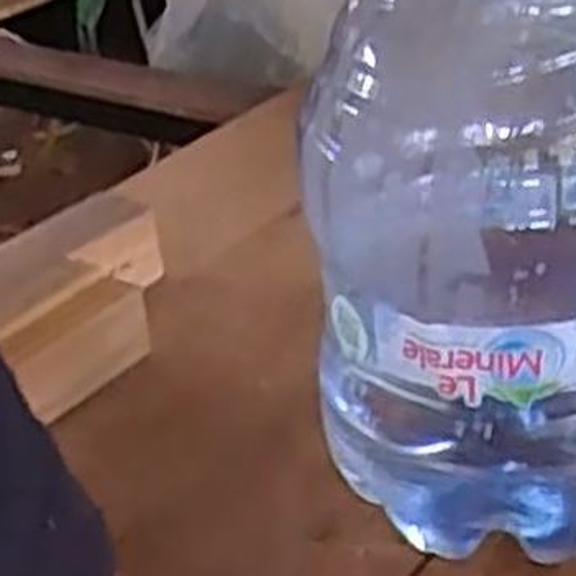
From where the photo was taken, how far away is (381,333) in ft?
2.30

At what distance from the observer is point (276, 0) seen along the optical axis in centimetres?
166.2

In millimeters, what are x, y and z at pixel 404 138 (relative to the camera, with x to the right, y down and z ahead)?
(78, -100, 820)

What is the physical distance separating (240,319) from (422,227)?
326 mm

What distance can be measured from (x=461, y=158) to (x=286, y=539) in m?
0.29

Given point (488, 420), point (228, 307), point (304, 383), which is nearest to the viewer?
point (488, 420)

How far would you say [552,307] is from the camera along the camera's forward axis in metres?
0.66

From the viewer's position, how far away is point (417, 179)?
0.85 m

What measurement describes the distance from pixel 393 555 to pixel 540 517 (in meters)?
0.11

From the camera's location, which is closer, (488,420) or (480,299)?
(480,299)

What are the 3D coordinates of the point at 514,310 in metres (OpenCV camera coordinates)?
(0.125, 0.013, 0.671)

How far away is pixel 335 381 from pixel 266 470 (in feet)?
0.52

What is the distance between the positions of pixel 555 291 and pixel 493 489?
0.15 metres

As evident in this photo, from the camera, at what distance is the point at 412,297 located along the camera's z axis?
0.71 meters

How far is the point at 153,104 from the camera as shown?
63.31 inches

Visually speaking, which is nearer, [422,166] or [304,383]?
[422,166]

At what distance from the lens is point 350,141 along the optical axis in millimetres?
712

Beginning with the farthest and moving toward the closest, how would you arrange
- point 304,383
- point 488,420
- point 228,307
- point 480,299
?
point 228,307
point 304,383
point 488,420
point 480,299

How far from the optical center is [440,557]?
0.79 metres

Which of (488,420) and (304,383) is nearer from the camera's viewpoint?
(488,420)

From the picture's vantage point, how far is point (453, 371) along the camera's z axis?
0.69 meters

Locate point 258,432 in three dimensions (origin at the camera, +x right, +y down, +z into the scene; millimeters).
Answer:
(-23, 115, 990)

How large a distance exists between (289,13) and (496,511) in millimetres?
1037
